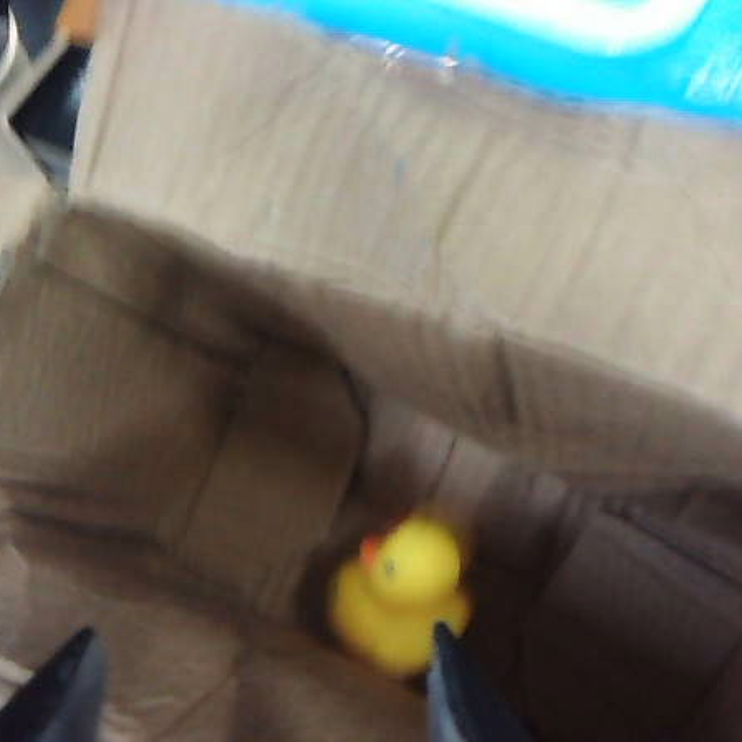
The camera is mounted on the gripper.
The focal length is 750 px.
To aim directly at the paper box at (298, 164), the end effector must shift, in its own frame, up.
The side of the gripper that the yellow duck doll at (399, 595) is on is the right.
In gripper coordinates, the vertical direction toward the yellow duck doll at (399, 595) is down.
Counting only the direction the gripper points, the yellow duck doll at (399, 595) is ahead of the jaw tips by 9 cm.
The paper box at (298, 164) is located 10 cm from the end effector's fingertips.
